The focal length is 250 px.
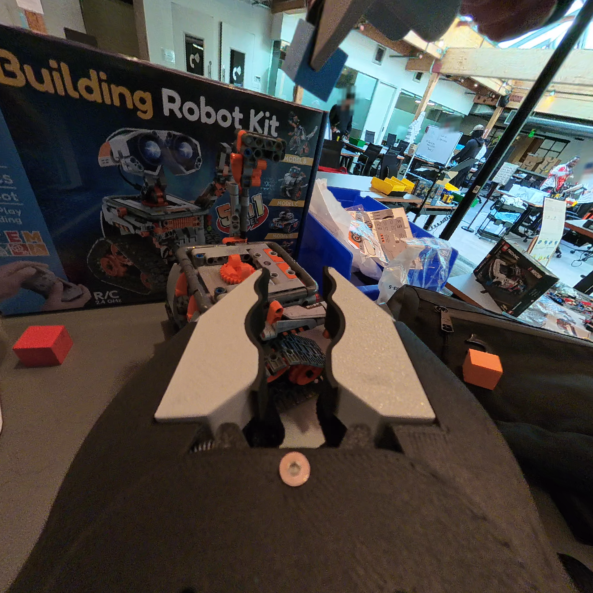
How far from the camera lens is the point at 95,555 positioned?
1.54 inches

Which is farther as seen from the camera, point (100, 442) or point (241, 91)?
point (241, 91)

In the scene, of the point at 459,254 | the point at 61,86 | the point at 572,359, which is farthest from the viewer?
the point at 459,254

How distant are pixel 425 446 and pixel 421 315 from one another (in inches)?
10.77

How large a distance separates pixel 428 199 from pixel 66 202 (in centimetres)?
326.2

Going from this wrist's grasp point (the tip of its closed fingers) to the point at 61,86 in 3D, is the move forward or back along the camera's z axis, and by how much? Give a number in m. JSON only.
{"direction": "forward", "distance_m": 0.024}

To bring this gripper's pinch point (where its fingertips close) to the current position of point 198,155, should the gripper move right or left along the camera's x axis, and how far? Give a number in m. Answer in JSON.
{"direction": "left", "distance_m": 0.092}

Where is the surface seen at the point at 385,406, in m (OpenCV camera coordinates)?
(0.023, 0.029, 0.065)

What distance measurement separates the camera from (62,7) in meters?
3.969

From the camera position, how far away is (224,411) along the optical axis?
6.4cm

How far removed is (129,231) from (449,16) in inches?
11.11

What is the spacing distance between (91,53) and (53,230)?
141 millimetres

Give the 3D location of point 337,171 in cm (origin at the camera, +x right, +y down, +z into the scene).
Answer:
(50.1, -154.0, 306.6)

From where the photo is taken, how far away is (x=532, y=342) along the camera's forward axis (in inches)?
11.20

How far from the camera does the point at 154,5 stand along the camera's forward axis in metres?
4.639

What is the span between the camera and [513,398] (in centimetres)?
24.0

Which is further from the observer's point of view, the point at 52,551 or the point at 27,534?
the point at 27,534

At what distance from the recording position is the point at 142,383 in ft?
0.231

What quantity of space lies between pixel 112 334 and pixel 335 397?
10.90 inches

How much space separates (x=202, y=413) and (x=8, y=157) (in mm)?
261

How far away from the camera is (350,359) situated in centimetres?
7.8

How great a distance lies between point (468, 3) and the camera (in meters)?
0.146

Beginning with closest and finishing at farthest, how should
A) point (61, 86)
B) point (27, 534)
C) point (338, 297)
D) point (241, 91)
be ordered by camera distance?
point (338, 297), point (27, 534), point (61, 86), point (241, 91)

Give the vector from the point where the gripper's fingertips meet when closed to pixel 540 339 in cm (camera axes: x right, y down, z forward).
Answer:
(28.0, 6.5, 13.4)

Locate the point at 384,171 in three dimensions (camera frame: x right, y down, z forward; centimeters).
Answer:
(117.8, -166.5, 332.5)

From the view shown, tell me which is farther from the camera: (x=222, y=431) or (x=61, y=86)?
(x=61, y=86)

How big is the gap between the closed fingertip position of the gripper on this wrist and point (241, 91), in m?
0.185
